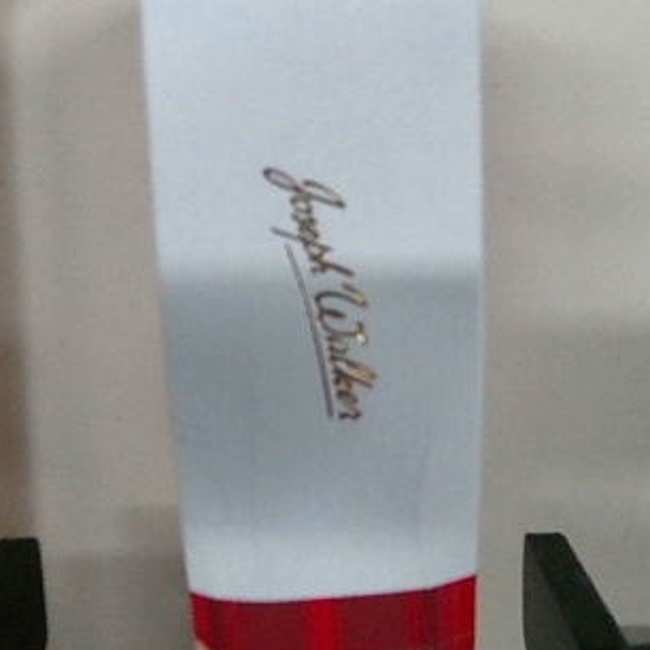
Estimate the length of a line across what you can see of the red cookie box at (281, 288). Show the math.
Physical size ≈ 3.8 cm
Edge pixels: (160, 292), (480, 284)
Size in the image = √((480 − 160)² + (292 − 284)²) = 320 px
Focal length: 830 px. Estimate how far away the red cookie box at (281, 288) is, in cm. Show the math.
Depth = focal length × physical size / size in the image = 830 × 3.8 / 320 = 9.9 cm
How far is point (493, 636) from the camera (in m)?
0.193
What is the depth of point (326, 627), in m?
0.102
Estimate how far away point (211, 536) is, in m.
0.100
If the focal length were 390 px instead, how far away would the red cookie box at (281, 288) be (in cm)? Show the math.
Depth = focal length × physical size / size in the image = 390 × 3.8 / 320 = 4.6 cm
